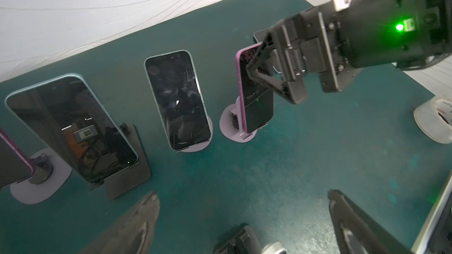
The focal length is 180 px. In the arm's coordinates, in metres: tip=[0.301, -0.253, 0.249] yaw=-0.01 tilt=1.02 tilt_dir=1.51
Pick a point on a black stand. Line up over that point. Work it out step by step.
Black stand: pixel (119, 183)
Spot straight below the gripper: (229, 213)
Offset right in the picture: about -0.189 m
Offset up in the picture: about 0.042 m
Picture right, in the arm's axes = (cos(yaw), sin(yaw)) = (cos(-0.01), sin(-0.01)) = (1.000, -0.010)
Picture up, in the arm's axes = (-sin(yaw), cos(yaw)) = (0.010, 1.000)
Move = offset right * picture right + offset up * picture up = -0.189 * (1.000, -0.010) + 0.042 * (0.010, 1.000) = (-0.189, 0.044) m
Target = tip + move = (0.301, -0.253) + (-0.189, 0.044) = (0.112, -0.209) m
Distance to move = sqrt((-0.189)^2 + 0.044^2) = 0.194 m
Lined up before the move (within 0.02 m)? 0.194 >= 0.02, so no
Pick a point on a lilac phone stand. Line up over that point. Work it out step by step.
Lilac phone stand: pixel (235, 133)
Spot straight below the gripper: (229, 213)
Offset right in the picture: about 0.007 m
Offset up in the picture: about 0.135 m
Picture right, in the arm's axes = (cos(yaw), sin(yaw)) = (cos(-0.01), sin(-0.01)) = (1.000, -0.010)
Picture up, in the arm's axes = (-sin(yaw), cos(yaw)) = (0.010, 1.000)
Move = offset right * picture right + offset up * picture up = 0.007 * (1.000, -0.010) + 0.135 * (0.010, 1.000) = (0.008, 0.135) m
Target = tip + move = (0.301, -0.253) + (0.008, 0.135) = (0.309, -0.118) m
Distance to move = sqrt(0.008^2 + 0.135^2) = 0.135 m
Lined up before the move (within 0.02 m)? 0.135 >= 0.02, so no
